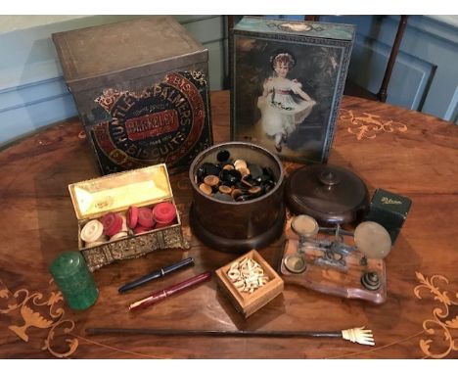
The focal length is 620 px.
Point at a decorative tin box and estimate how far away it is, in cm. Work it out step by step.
Location: (139, 92)
Edges: (92, 27), (190, 163)
Apparent size = sqrt((190 - 92)^2 + (163 - 27)^2) = 168 px
Real size: about 30.0 cm
Depth = focal length * real size / apparent size = 620 * 30.0 / 168 = 110.7 cm
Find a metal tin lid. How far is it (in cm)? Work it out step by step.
Location: (125, 51)
Edges: (61, 59), (200, 43)
Apparent size = sqrt((200 - 61)^2 + (59 - 43)^2) = 140 px
Real size: about 25.0 cm
Depth = focal length * real size / apparent size = 620 * 25.0 / 140 = 110.7 cm
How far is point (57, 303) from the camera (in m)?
1.000
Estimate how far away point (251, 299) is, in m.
0.960
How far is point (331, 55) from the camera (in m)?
1.089
